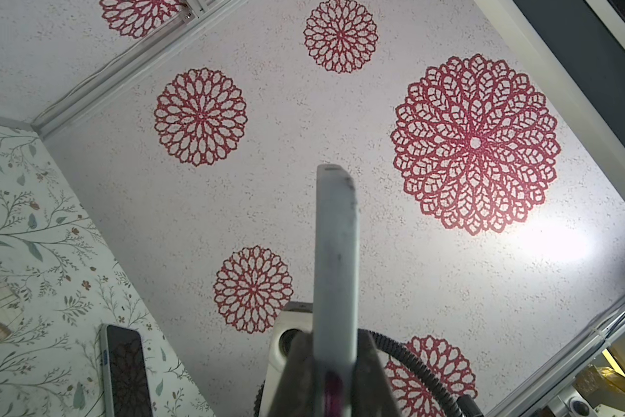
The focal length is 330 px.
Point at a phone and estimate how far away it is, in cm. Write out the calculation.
Position in the image: (128, 404)
Opposite edges: (103, 380), (146, 376)
Size in the image = √((146 − 103)² + (380 − 376)²) = 43 px
Physical size ≈ 6.4 cm
Distance = focal length × physical size / size in the image = 330 × 6.4 / 43 = 49.1 cm
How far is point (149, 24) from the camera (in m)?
0.693
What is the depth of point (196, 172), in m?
0.728
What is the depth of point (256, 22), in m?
0.755
